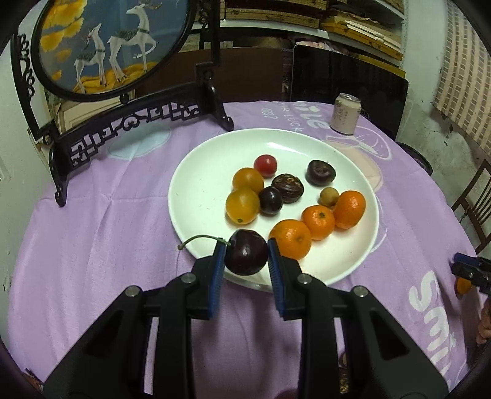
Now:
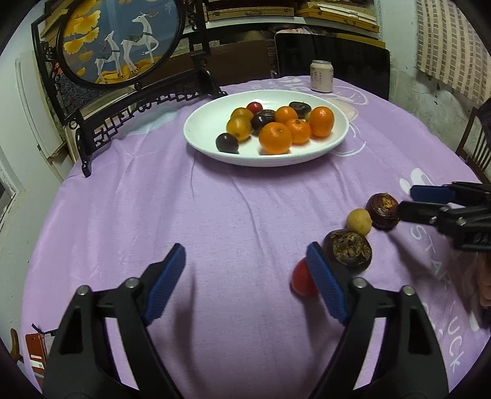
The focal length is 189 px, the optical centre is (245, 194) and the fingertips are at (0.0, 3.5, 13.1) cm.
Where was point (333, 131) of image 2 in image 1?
[359, 223]
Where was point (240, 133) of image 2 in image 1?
[244, 218]
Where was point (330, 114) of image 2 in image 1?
[362, 205]
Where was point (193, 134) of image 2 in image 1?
[180, 202]
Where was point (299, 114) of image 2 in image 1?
[320, 181]
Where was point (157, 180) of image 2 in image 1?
[135, 256]
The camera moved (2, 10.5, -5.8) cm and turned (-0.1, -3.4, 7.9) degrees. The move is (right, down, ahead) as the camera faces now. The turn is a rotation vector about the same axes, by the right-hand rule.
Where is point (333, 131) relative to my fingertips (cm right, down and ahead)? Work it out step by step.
In image 1: (359, 223)
Lens distortion: too large to triangulate
Estimated depth ≈ 25.0 cm
Right of the camera ≈ 13.1 cm
Down from the camera ≈ -9.5 cm
Offset = (right, down, depth) − fingertips = (13.1, -9.5, 25.0) − (0.0, 3.5, 13.1) = (13.1, -13.0, 11.9) cm
Between the fingers? no
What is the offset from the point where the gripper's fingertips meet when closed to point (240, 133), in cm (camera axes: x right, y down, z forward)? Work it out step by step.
In image 1: (244, 218)
Lens distortion: small
Without the rotation = (244, 218) rotated by (0.1, 3.4, -7.9) degrees = (258, 217)
Disparity in y = 217 − 133 = 84 px
Pixels from centre = 217 − 194 = 23 px
Depth = (focal length × move down − pixels from centre × move ahead) / disparity = (189 × 10.5 − 23 × (-5.8)) / 84 = (1984.5 − (-133.4)) / 84 = 2117.9 / 84 = 25.2 cm
Right of the camera ≈ -0.7 cm
Down from the camera ≈ -8.5 cm
Offset = (right, down, depth) − fingertips = (-0.7, -8.5, 25.2) − (0.0, 3.5, 13.1) = (-0.7, -12.0, 12.1) cm
Between the fingers? no
